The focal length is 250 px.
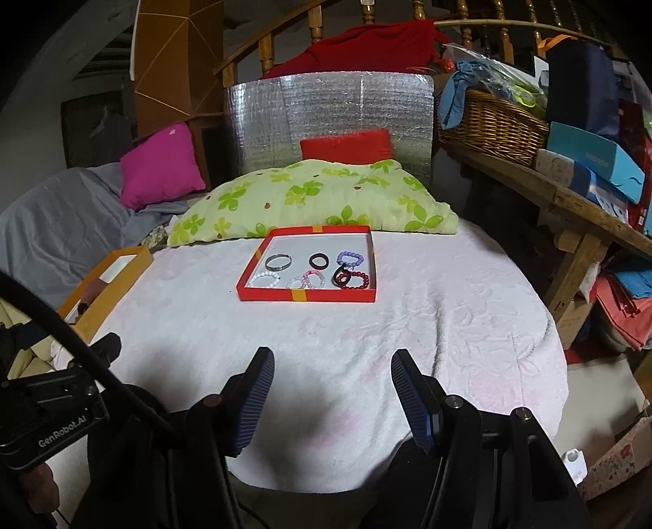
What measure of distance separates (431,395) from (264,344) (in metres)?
0.349

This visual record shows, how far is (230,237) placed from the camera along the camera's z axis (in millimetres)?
705

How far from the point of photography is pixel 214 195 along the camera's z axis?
0.755 metres

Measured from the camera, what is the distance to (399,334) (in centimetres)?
39.4

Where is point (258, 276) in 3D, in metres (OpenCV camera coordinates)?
(-0.158, -0.021, 0.532)

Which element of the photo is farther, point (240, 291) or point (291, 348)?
point (240, 291)

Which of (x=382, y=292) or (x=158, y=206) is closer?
(x=382, y=292)

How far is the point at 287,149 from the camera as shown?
1.110m

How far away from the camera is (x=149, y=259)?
649mm

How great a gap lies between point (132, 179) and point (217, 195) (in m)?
0.494

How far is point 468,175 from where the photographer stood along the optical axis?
103.3cm

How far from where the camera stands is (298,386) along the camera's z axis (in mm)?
333

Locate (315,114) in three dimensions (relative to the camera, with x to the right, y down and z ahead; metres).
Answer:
(-0.071, -0.816, 0.980)

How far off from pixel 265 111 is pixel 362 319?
1139mm

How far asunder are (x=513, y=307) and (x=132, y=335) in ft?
2.689

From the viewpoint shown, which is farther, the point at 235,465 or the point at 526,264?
the point at 526,264

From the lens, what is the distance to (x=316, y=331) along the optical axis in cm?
40.9
